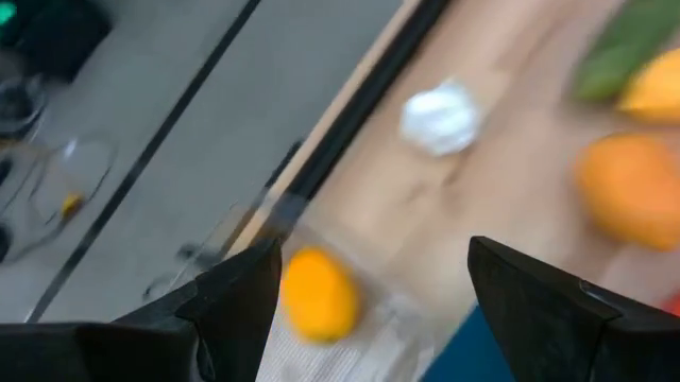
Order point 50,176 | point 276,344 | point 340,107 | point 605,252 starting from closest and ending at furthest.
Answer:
point 605,252 → point 276,344 → point 340,107 → point 50,176

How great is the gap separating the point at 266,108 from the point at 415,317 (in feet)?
4.421

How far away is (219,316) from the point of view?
66 millimetres

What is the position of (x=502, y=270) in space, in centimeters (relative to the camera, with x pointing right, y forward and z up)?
(4.0, 8.7, -1.9)

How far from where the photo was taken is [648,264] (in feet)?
0.768

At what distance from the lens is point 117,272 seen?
4.950 feet

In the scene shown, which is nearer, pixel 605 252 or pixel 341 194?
pixel 605 252

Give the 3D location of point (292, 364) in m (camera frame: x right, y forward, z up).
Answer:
(-0.044, 0.294, -0.146)

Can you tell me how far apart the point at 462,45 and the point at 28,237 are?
90.71 inches

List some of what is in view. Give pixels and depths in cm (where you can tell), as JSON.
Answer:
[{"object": "orange fruit", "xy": [317, 295], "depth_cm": 24.6}, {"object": "clear bin", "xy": [367, 319]}]

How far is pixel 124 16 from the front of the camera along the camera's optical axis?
2050mm

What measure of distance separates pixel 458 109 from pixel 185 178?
1.490 metres

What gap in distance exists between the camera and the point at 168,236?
146.5 cm

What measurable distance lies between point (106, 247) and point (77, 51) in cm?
126.6

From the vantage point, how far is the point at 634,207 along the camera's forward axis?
0.679ft

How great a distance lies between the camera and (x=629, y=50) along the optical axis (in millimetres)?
241

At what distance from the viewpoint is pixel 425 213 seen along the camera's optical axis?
29.4cm

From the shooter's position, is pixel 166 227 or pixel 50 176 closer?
pixel 166 227
